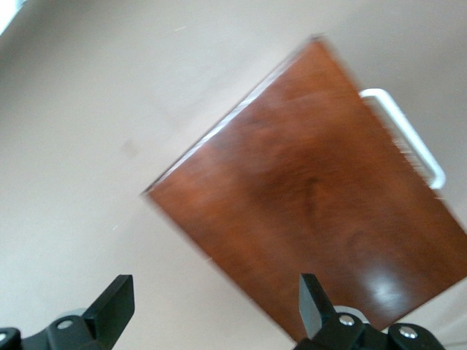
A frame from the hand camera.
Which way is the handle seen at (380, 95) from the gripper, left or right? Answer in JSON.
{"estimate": "right"}
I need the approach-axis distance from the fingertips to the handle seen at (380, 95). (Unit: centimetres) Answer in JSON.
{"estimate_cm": 20.4}
